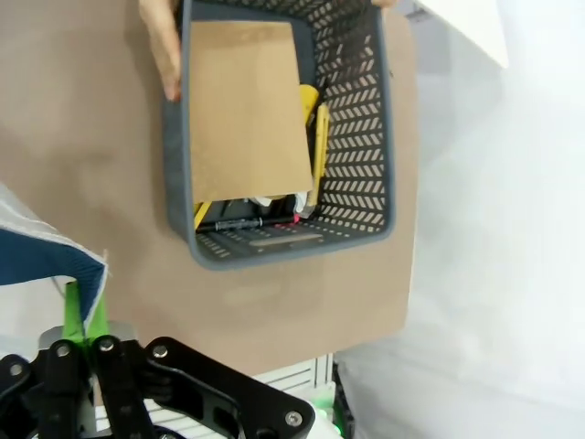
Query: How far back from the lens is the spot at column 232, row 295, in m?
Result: Its depth is about 0.390 m.
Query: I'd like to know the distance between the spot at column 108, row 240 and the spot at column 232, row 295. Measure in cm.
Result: Somewhere around 17.0 cm.
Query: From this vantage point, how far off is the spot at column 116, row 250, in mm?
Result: About 365 mm from the camera.
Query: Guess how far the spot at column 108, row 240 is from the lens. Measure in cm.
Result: 36.3 cm.
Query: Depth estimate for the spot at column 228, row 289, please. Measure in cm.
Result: 38.8 cm from the camera.
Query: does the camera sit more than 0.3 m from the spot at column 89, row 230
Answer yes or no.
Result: yes
